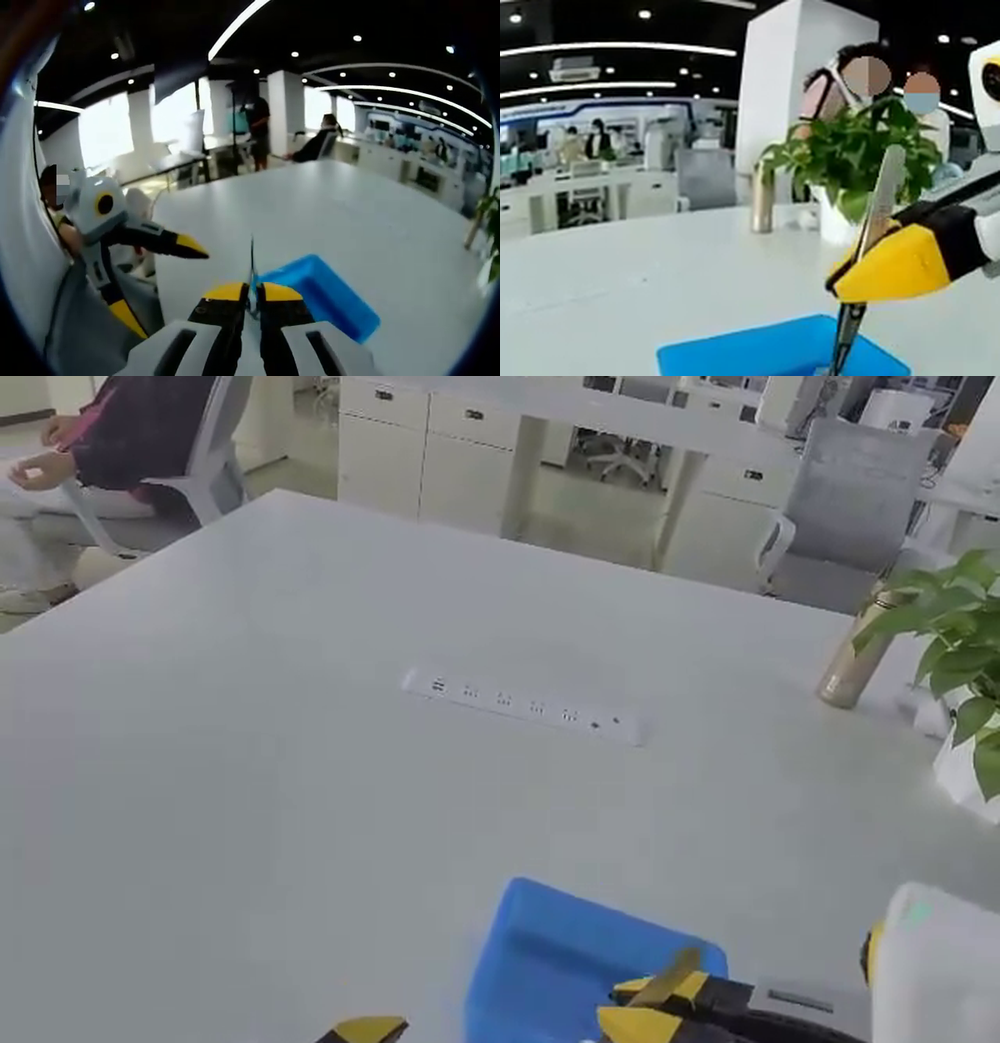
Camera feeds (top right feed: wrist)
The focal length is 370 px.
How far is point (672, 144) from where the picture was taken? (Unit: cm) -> About 352.1cm
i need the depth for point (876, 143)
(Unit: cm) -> About 71.5cm
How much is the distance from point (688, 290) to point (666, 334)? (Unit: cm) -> About 13.6cm
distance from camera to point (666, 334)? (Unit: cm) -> About 40.9cm
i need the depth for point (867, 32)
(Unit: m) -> About 3.229m
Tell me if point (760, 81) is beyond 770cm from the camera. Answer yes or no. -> No
